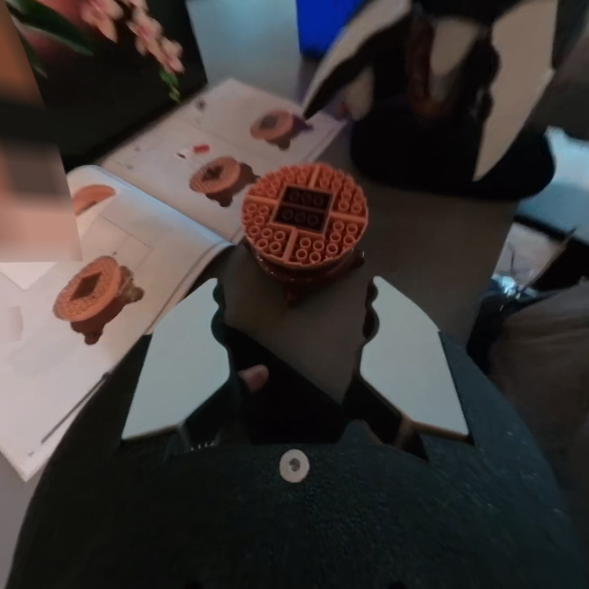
[request] Looking at this photo, what's the depth of the spot at (421,405)? Give it in centimetres. Answer in a sentence.
[reply] The spot at (421,405) sits 6.4 cm from the camera.
[request] Please estimate how far the spot at (293,105) lies from the spot at (419,131). Give it in centimetres. Answer in a sentence.
[reply] Measured in 3D, the distance from the spot at (293,105) to the spot at (419,131) is 14.9 cm.
[request] How far away does the spot at (357,50) sit from the point where this was shot? Give it in centimetres. Answer in a sentence.
[reply] The camera is separated from the spot at (357,50) by 15.7 cm.
